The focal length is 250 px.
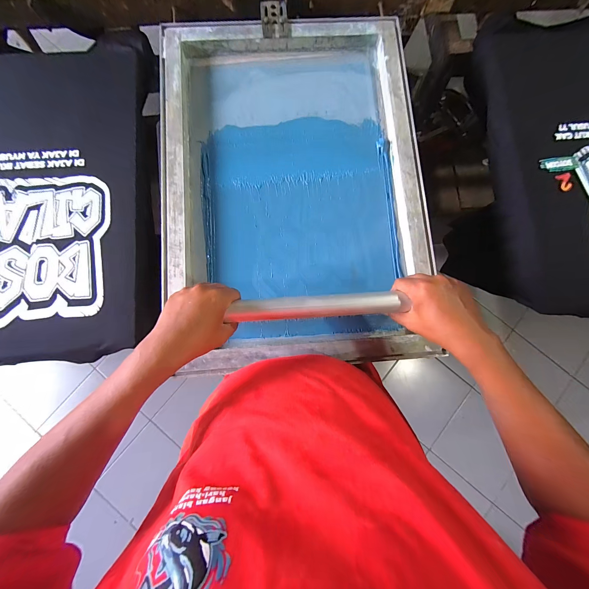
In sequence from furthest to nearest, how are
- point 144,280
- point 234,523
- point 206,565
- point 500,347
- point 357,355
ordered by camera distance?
point 144,280 → point 357,355 → point 500,347 → point 234,523 → point 206,565

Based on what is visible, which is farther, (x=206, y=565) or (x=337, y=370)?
(x=337, y=370)

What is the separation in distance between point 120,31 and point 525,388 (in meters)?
0.930

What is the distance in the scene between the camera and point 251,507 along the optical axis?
0.190 metres

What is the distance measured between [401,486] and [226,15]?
0.828 m

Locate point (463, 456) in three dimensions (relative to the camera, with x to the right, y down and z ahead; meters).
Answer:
(0.809, 0.774, 1.190)

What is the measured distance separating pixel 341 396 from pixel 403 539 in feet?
0.434

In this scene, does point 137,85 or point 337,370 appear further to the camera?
point 137,85

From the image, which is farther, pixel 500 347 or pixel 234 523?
pixel 500 347

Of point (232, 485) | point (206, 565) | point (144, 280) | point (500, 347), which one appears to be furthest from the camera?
point (144, 280)

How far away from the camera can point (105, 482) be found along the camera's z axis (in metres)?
1.131

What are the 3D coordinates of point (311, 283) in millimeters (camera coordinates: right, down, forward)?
(31, -21, 459)

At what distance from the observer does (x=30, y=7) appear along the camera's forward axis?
1.546ft

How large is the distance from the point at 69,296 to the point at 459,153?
1.549 metres

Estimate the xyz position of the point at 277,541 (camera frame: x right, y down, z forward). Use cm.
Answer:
(-1.1, 16.4, 16.5)

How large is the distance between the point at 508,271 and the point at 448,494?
1.706 feet

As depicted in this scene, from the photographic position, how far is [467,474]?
1170mm

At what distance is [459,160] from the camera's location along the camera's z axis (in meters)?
1.185

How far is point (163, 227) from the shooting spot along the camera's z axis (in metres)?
0.436

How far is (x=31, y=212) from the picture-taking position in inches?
17.88

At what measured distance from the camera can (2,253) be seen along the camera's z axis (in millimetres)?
437

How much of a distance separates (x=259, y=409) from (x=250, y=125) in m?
0.517

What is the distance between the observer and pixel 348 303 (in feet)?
1.100
